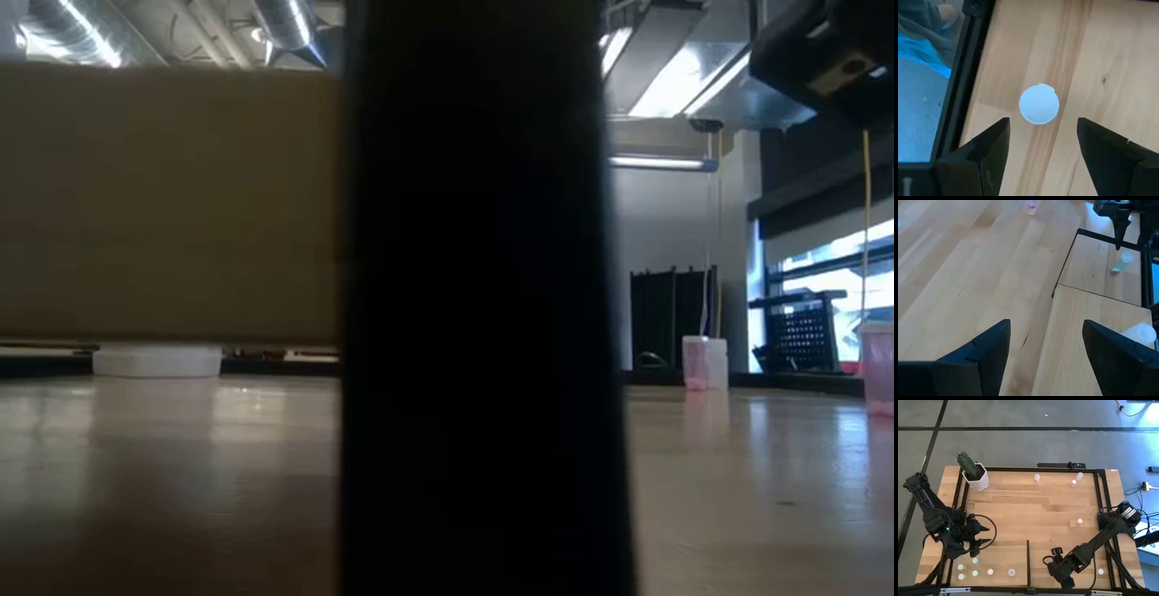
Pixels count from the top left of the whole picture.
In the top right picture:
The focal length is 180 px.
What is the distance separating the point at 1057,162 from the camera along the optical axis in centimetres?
17.5

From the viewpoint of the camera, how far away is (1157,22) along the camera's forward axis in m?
0.161

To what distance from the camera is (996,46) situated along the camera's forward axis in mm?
182

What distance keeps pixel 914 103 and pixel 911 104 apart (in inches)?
0.80

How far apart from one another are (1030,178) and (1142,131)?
119mm

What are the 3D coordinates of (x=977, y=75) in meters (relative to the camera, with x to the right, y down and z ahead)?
(-0.055, -0.024, 0.186)

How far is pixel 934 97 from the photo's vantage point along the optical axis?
3.601ft

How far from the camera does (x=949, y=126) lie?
0.614 feet

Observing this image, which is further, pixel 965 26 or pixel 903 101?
pixel 903 101

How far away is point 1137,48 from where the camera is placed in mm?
163

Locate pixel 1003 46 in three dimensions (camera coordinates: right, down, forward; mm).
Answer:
(-26, -53, 181)

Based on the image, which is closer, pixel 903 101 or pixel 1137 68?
pixel 1137 68

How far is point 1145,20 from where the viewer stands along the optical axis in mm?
162

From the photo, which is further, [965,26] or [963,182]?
[965,26]

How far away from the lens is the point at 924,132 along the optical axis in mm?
1103

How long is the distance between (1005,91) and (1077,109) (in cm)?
7.4

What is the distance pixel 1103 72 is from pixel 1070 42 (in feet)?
0.142

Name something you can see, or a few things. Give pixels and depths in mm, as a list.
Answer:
- white-capped bottle (1040, 104): 114 mm
